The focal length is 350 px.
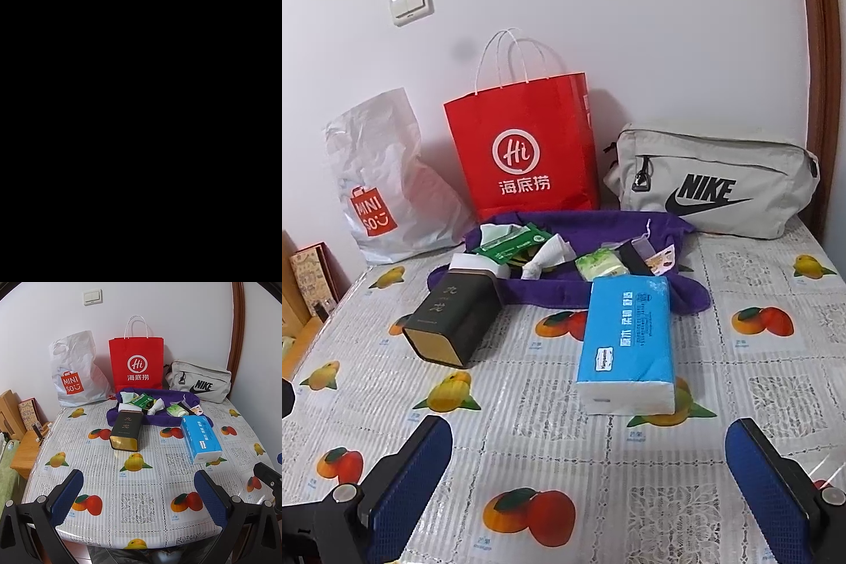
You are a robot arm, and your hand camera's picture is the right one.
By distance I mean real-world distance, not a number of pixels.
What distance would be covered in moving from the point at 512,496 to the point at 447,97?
0.715m

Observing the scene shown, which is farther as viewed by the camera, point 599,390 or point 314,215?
point 314,215

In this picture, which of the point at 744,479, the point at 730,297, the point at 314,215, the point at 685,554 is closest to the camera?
the point at 744,479

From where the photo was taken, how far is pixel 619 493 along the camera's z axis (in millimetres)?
260

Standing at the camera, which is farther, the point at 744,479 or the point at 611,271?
the point at 611,271

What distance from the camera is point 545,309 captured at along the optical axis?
18.82 inches

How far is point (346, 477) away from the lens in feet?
0.990

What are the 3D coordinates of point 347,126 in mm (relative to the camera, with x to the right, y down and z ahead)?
(-365, -272, 471)

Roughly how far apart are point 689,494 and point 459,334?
11.81 inches

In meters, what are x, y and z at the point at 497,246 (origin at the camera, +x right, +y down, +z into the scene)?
(-0.098, -0.054, 0.517)

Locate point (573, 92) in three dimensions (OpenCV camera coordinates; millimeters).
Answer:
(10, -308, 513)

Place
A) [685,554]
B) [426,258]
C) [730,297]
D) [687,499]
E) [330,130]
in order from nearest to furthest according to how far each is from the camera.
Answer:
[685,554] < [687,499] < [730,297] < [330,130] < [426,258]

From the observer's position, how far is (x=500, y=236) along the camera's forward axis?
594 mm

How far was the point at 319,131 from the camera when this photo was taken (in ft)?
2.225

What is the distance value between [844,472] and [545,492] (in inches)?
11.28

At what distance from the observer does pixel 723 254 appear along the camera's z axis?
0.513m

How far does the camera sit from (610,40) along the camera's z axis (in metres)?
0.554

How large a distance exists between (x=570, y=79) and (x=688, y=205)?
0.282 m

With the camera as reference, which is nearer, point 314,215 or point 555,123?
point 555,123

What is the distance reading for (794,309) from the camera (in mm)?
398

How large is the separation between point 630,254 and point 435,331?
0.952 ft

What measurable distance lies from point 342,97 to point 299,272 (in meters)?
0.548

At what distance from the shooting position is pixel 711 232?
56.7 centimetres
